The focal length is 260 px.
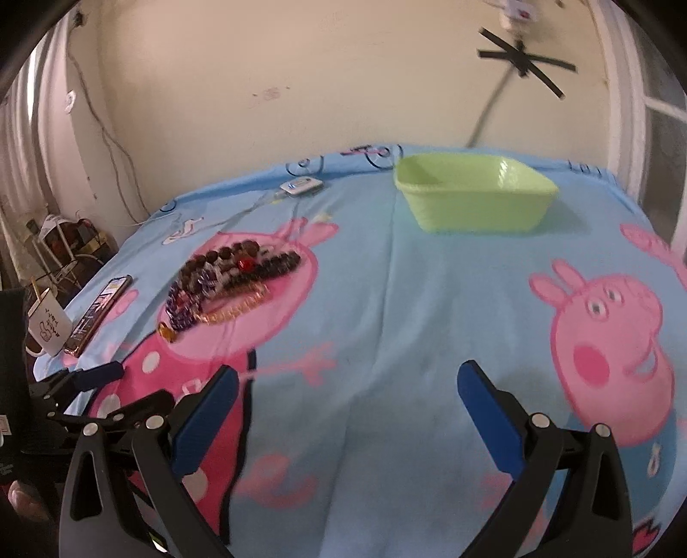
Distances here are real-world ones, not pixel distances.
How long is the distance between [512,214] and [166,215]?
0.598 metres

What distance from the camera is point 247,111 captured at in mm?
434

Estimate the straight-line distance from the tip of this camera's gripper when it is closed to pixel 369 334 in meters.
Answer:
0.027

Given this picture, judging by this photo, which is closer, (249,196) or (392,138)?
(249,196)

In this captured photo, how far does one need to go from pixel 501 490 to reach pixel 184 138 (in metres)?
0.782

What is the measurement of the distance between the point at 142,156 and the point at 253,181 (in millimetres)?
463

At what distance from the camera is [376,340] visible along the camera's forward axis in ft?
0.476

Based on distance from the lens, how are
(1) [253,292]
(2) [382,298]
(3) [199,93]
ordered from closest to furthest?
(2) [382,298] → (1) [253,292] → (3) [199,93]

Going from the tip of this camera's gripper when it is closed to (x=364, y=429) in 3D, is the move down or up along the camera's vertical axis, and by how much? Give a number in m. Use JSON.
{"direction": "down", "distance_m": 0.025}

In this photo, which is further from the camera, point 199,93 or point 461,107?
point 199,93

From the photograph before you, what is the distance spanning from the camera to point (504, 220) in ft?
0.690

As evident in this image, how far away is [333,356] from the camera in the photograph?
0.467 ft

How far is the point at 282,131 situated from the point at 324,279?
0.438 m

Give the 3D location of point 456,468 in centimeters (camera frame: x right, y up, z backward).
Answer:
(4.7, -7.4, -8.7)

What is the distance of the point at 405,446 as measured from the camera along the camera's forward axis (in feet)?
0.327

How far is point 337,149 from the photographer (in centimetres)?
47.3

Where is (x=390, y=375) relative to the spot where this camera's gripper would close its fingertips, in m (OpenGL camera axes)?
(0.021, -0.005, 0.002)

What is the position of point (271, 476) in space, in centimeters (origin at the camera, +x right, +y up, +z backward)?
(-3.4, -8.4, -9.7)

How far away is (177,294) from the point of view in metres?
0.216

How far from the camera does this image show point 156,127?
46.0 centimetres

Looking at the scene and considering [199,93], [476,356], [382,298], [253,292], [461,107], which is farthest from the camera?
[199,93]

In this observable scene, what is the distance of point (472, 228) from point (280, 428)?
0.213m

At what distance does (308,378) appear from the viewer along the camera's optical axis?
5.29 inches

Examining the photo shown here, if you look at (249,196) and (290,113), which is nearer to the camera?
(249,196)

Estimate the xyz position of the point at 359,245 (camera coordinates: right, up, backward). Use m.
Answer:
(0.011, 0.041, -0.218)

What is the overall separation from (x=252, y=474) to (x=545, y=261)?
0.783 ft

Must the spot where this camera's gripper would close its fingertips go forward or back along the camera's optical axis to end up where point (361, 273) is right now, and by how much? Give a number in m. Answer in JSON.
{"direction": "forward", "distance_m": 0.061}
